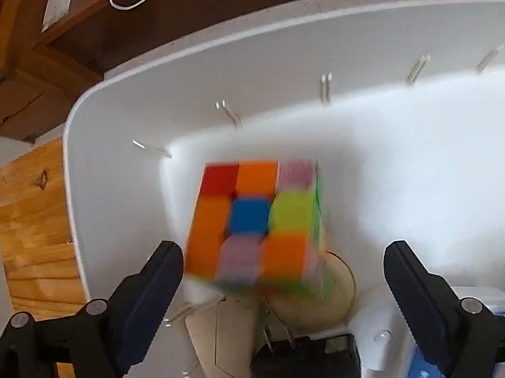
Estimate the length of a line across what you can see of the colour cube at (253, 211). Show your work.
Actual span ≈ 5.0 cm
Edge pixels: (252, 161), (255, 289)
Span in the image = √((255 - 252)² + (289 - 161)²) = 128 px
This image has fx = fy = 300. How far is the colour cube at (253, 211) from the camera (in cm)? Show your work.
Distance from the camera = focal length × actual span / span in the image = 300 × 5.0 / 128 = 11.7 cm
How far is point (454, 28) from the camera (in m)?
0.114
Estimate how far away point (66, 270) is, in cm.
18.8
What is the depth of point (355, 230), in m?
0.165
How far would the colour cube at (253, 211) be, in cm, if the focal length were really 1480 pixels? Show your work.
Distance from the camera = focal length × actual span / span in the image = 1480 × 5.0 / 128 = 57.8 cm
